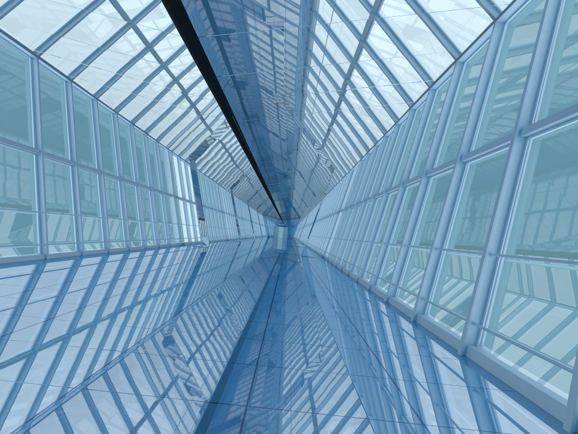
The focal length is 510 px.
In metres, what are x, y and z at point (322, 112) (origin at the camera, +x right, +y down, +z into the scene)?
(0.88, -2.61, 12.99)

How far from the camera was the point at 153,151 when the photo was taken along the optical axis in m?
38.7

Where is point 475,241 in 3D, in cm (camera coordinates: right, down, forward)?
(872, 105, 2537)

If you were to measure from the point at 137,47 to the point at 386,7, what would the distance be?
14.1ft

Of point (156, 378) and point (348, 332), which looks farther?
point (348, 332)

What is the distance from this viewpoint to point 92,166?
106ft

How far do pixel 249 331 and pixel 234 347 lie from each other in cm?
79

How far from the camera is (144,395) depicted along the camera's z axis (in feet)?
11.0

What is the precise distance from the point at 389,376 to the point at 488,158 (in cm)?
2685

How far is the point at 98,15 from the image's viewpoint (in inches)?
279

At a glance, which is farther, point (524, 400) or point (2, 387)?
point (524, 400)

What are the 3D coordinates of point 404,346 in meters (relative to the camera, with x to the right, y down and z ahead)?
(1.15, 1.21, 5.65)

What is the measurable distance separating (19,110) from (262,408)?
3809 centimetres

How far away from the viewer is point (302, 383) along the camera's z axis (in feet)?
13.0

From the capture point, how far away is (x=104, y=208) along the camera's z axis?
1555 cm

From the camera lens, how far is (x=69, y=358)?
3978mm

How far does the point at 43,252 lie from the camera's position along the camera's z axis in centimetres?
1152

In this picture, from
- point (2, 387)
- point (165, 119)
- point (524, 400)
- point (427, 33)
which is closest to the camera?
point (2, 387)

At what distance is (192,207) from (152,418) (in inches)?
923

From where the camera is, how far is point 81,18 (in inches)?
295

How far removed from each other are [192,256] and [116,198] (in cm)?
1671

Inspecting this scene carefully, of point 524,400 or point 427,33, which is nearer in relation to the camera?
point 524,400

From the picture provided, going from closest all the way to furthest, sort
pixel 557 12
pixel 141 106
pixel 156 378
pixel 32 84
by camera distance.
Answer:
pixel 156 378
pixel 557 12
pixel 32 84
pixel 141 106
